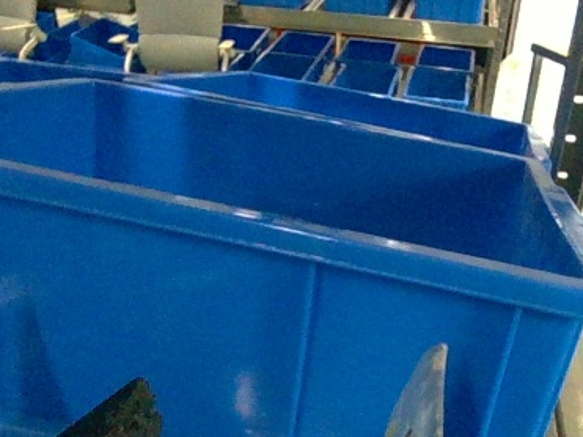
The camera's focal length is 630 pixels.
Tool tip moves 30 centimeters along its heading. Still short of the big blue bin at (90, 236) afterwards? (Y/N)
N

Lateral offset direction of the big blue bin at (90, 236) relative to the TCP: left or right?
left

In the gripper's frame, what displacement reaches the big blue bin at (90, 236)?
15.0 centimeters to the left / 8.0 centimeters down / 20.4 centimeters forward

